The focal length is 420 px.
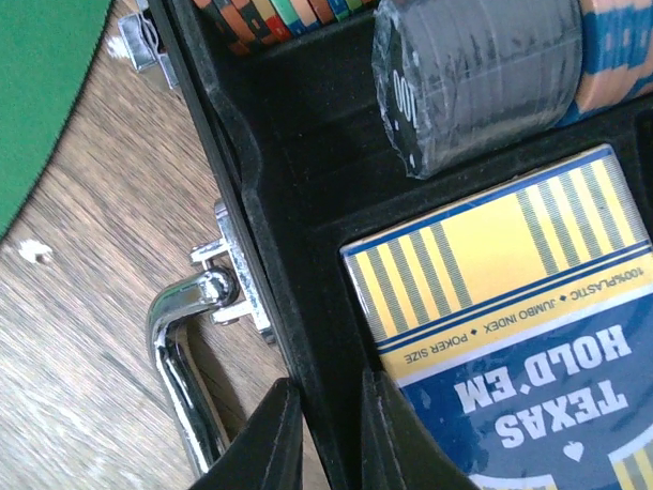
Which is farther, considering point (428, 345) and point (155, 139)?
point (155, 139)

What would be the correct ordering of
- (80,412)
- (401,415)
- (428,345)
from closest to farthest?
(401,415)
(428,345)
(80,412)

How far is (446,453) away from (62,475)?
111mm

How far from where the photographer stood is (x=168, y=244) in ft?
0.399

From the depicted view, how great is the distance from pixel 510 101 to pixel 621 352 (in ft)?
0.193

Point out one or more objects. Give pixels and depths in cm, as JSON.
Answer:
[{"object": "black case", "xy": [285, 249], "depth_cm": 8.3}]

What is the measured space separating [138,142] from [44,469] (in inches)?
3.95

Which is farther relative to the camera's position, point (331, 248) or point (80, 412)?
point (80, 412)

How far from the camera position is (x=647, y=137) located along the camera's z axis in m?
0.096

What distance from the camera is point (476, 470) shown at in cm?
9.3

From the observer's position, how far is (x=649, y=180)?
0.313 ft

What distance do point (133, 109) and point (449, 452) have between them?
125 millimetres

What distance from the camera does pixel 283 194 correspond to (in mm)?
91

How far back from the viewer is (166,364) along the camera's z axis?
0.376ft

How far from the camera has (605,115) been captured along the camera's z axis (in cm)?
9.4

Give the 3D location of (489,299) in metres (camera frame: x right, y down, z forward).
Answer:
(0.035, 0.012, 0.090)

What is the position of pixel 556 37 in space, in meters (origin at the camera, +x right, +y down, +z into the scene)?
(0.041, -0.037, 0.073)

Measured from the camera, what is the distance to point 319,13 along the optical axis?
95 millimetres
